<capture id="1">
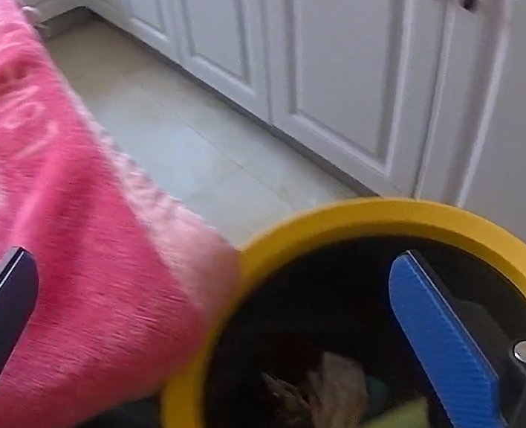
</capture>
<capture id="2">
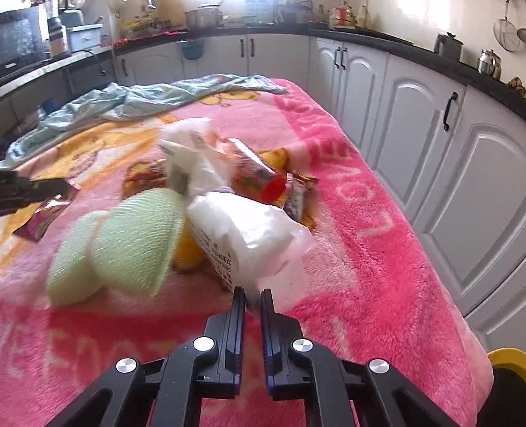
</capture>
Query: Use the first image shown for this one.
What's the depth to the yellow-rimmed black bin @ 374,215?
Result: 33.6 centimetres.
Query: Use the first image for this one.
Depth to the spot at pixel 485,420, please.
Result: 7.6 centimetres.
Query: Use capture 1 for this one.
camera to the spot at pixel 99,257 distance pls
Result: 25.7 centimetres.
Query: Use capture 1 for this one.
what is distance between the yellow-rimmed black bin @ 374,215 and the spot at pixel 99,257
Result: 19.6 centimetres.
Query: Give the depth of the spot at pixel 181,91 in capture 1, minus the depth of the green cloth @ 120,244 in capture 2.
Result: 123.2 centimetres.
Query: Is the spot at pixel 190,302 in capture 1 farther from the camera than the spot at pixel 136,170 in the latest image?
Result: No.
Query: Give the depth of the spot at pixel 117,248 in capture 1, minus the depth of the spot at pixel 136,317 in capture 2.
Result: 11.3 centimetres.
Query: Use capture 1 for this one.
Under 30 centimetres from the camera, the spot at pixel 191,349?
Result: Yes.
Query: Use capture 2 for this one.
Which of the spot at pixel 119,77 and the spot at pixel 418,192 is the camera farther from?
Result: The spot at pixel 119,77.
